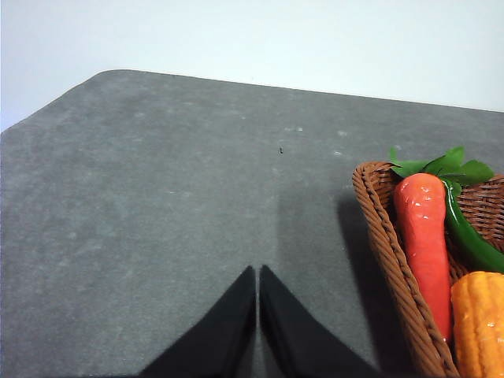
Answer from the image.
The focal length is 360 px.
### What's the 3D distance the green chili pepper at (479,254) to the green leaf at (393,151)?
118 millimeters

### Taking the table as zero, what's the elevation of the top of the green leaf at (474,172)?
83 millimeters

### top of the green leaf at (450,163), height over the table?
90 millimeters

